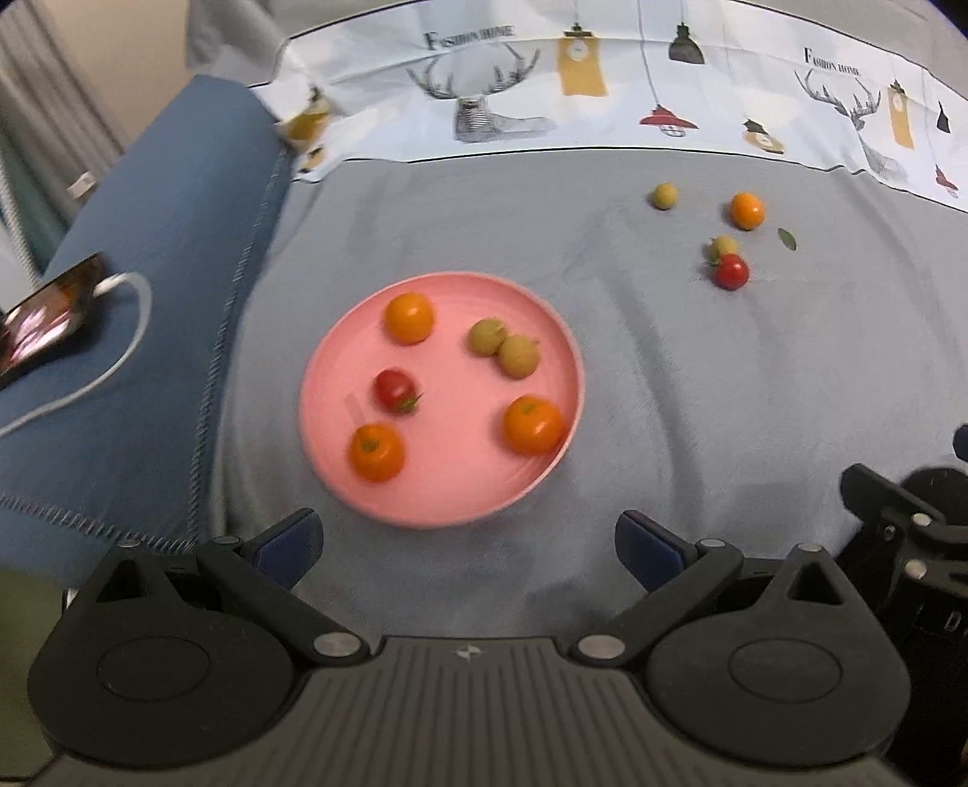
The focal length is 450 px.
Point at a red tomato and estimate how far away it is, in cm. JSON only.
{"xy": [395, 389], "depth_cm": 30.9}
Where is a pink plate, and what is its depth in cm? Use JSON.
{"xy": [459, 491], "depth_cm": 29.3}
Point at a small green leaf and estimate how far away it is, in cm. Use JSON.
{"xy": [786, 238], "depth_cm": 35.9}
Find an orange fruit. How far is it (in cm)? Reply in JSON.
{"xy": [746, 210], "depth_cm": 35.7}
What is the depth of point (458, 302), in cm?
35.4
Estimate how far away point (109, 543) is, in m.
0.191
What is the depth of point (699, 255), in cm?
36.4
